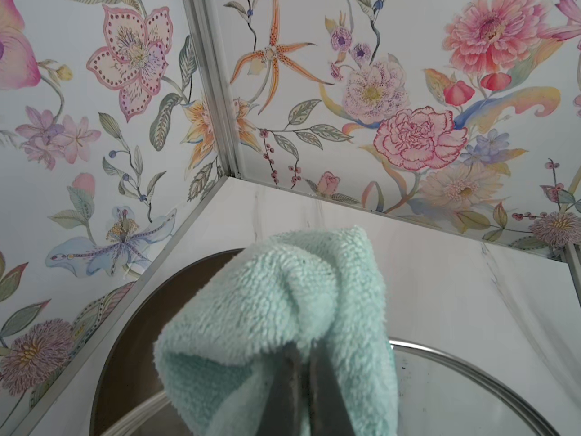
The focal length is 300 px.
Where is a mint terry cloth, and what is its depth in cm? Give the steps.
Pixel: (299, 290)
Edge pixels: (154, 358), (388, 343)
Span in the image = √((388 − 154)² + (358 − 343)²) = 234 px
Actual span ≈ 7.0 cm
Depth = focal length × actual span ÷ span in the image = 300 × 7.0 ÷ 234 = 9.0 cm
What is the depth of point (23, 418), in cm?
41.5
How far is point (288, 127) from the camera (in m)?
0.65
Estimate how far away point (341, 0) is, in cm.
47.3
